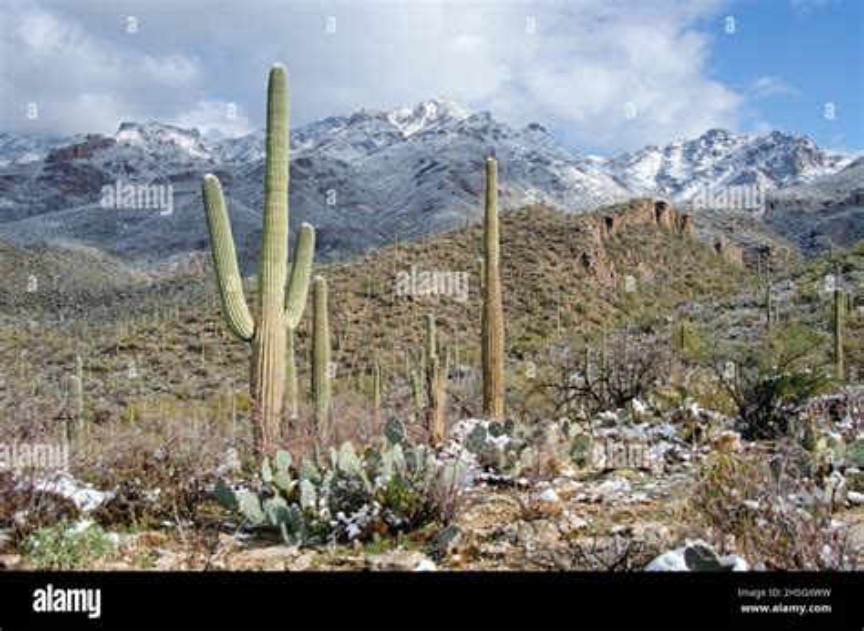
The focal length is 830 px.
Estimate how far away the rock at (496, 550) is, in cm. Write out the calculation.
Edges: (479, 549), (510, 553)
Real size ≈ 13.1 cm
Size in pixels = √((510 − 479)² + (553 − 549)²) = 31 px
Distance from the camera = focal length × real size ÷ size in pixels = 830 × 13.1 ÷ 31 = 350.7 cm
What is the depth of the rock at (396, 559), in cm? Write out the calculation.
Edges: (368, 557), (425, 558)
Real size ≈ 22.8 cm
Size in pixels = √((425 − 368)² + (558 − 557)²) = 57 px
Distance from the camera = focal length × real size ÷ size in pixels = 830 × 22.8 ÷ 57 = 332.0 cm
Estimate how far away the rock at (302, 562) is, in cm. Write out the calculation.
Edges: (285, 568), (314, 568)
Real size ≈ 12.3 cm
Size in pixels = 314 − 285 = 29 px
Distance from the camera = focal length × real size ÷ size in pixels = 830 × 12.3 ÷ 29 = 352.0 cm
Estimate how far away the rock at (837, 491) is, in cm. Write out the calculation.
Edges: (835, 469), (835, 508)
Real size ≈ 18.5 cm
Size in pixels = 508 − 469 = 39 px
Distance from the camera = focal length × real size ÷ size in pixels = 830 × 18.5 ÷ 39 = 393.7 cm
